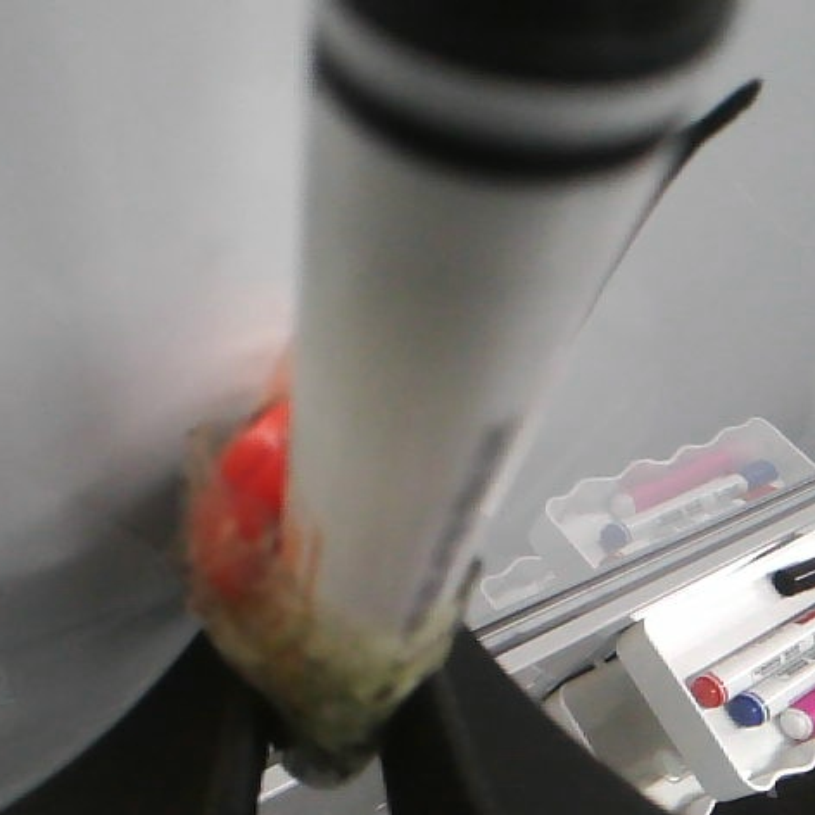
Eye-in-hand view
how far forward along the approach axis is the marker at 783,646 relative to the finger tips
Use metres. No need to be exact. 0.27 m.
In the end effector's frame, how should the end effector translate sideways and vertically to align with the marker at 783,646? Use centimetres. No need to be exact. Right by 24 cm, down by 21 cm.
